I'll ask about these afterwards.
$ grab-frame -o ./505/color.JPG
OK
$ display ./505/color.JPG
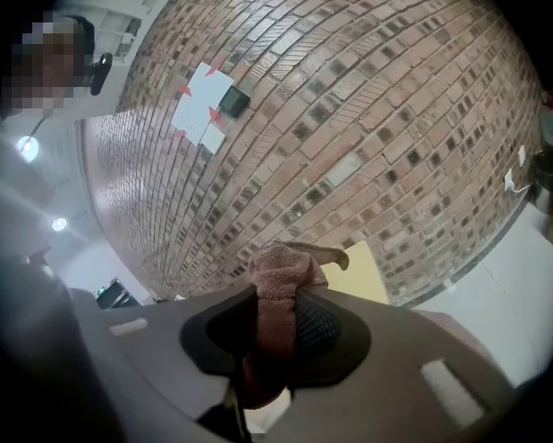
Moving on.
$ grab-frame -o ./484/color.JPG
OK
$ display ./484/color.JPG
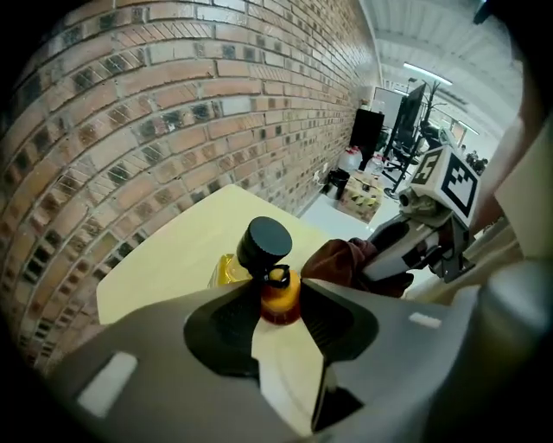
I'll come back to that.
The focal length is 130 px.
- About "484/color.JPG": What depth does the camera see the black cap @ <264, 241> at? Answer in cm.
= 8.1
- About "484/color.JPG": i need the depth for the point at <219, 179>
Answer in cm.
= 43.2
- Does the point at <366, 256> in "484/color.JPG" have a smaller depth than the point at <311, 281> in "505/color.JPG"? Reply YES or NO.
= NO
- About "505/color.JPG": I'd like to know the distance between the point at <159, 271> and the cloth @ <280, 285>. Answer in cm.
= 219.1
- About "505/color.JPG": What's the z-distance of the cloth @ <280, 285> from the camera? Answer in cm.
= 8.4
